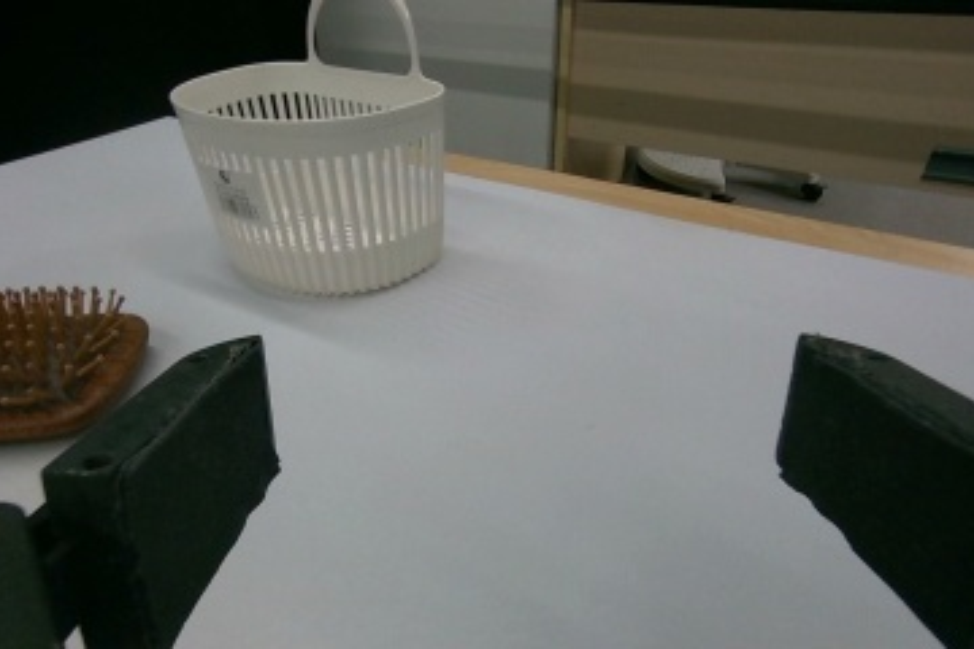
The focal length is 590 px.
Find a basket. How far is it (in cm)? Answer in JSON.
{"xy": [315, 177], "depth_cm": 28.7}
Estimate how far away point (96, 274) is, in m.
0.364
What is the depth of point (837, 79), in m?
1.175
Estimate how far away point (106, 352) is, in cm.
26.5
